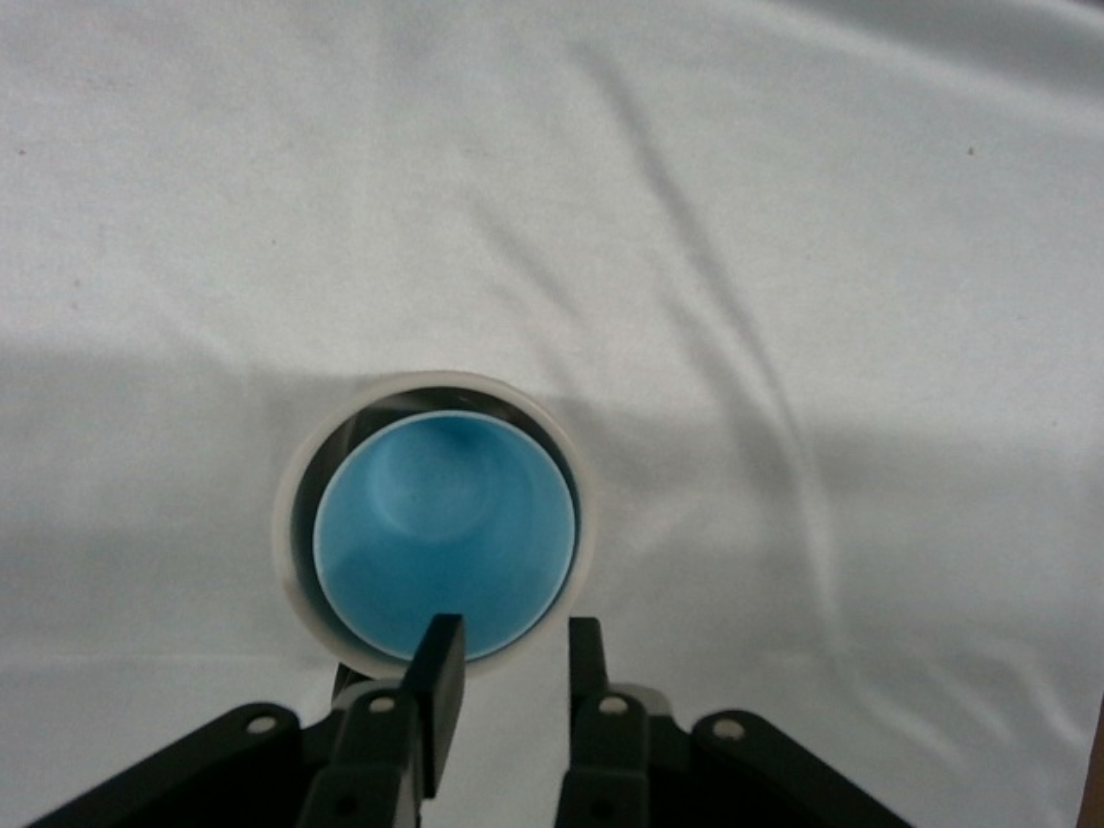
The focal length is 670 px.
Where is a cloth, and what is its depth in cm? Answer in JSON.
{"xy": [780, 245], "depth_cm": 30.2}
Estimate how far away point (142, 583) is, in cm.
25.8
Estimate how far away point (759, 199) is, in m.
0.30
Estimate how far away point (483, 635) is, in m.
0.21
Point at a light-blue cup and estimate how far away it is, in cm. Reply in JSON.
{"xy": [435, 499], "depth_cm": 27.2}
